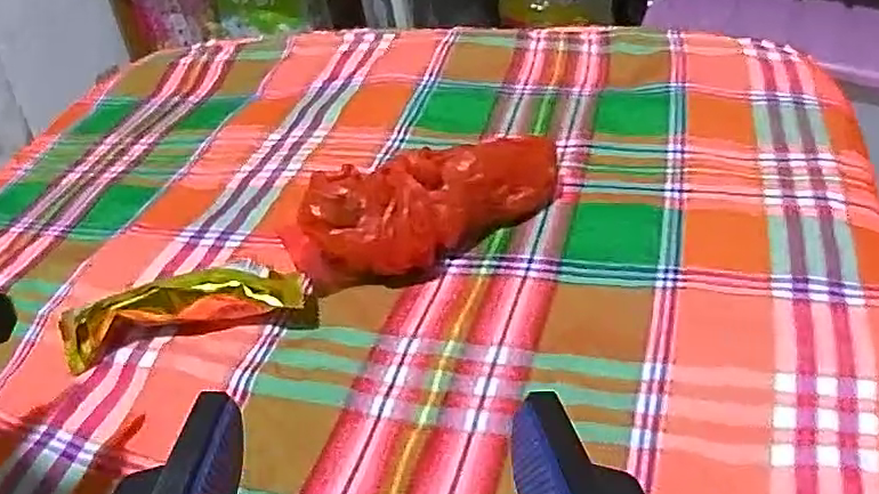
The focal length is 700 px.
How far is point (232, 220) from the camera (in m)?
0.378
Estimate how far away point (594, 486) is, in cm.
9.0
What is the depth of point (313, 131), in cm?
43.5
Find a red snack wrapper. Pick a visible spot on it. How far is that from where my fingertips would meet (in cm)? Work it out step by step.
Where the fingertips would meet: pixel (378, 430), depth ≈ 12.9 cm
Red snack wrapper: pixel (392, 219), depth ≈ 29.6 cm
Forward = object depth - fingertip depth = 29.6 - 12.9 = 16.7 cm
Right of the fingertips ≈ 0.7 cm
Down from the fingertips ≈ -4.4 cm
Straight-line distance = sqrt(forward^2 + right^2 + down^2) = sqrt(16.7^2 + 0.7^2 + (-4.4)^2) = 17.3 cm
